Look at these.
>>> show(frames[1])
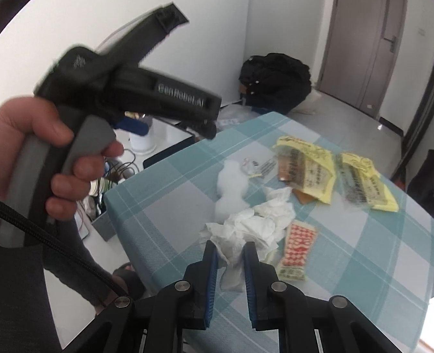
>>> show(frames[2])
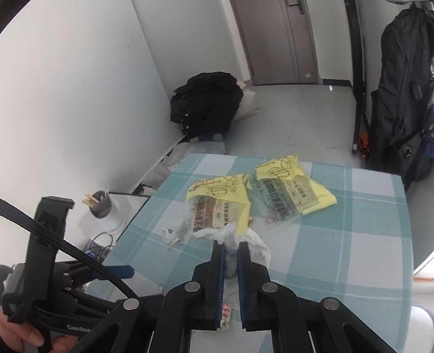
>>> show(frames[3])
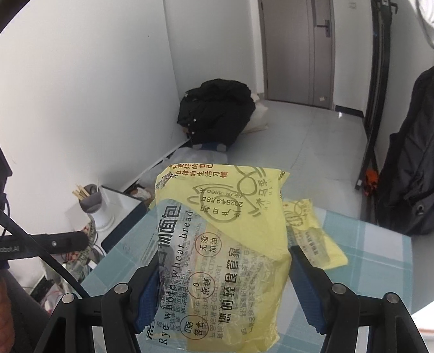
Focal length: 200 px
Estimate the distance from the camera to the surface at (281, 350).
141 mm
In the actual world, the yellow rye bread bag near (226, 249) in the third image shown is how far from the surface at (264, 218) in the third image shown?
29 mm
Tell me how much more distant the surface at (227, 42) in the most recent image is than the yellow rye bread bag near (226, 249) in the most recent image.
1438 mm
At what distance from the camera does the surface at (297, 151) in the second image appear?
1061 mm
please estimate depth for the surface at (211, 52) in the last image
1394 mm
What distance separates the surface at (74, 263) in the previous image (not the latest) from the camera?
180 mm
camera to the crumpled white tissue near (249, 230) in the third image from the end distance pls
118 mm
